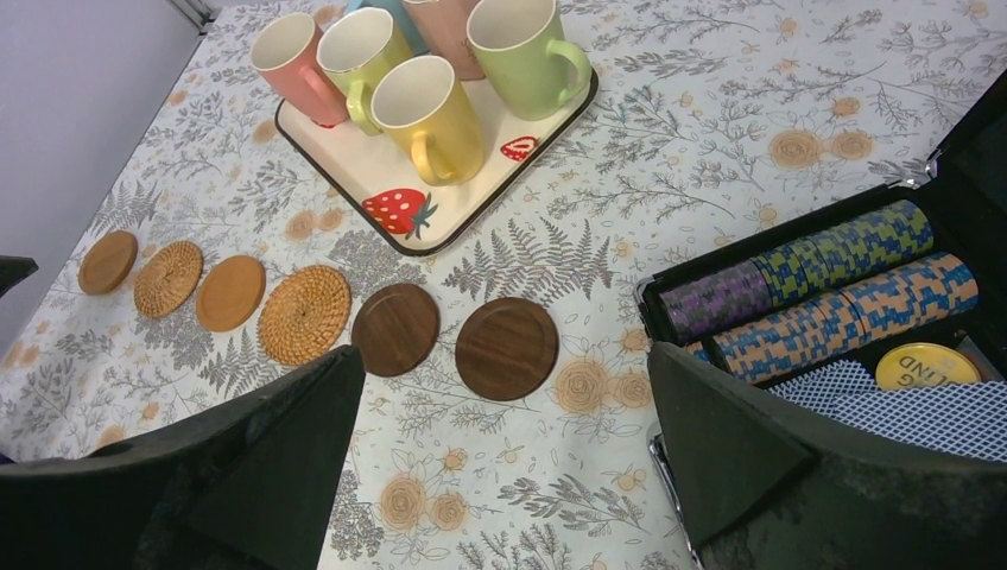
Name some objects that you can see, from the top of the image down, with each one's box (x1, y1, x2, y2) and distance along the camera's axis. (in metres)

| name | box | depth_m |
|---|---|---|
| green mug | [467, 0, 593, 120] | 0.425 |
| yellow mug | [317, 7, 412, 135] | 0.503 |
| pink mug | [251, 13, 348, 128] | 0.554 |
| yellow mug | [370, 56, 484, 186] | 0.473 |
| strawberry serving tray | [276, 74, 598, 256] | 0.518 |
| light brown wooden coaster | [78, 230, 138, 296] | 0.654 |
| light brown wooden coaster | [134, 241, 203, 318] | 0.607 |
| poker chip | [752, 245, 810, 306] | 0.343 |
| light brown wooden coaster | [196, 255, 266, 332] | 0.563 |
| poker chip | [660, 261, 773, 342] | 0.349 |
| light brown wooden coaster | [258, 265, 352, 366] | 0.515 |
| dark brown wooden coaster | [352, 284, 439, 378] | 0.472 |
| dark brown wooden coaster | [455, 298, 558, 401] | 0.432 |
| yellow dealer button | [875, 343, 980, 391] | 0.321 |

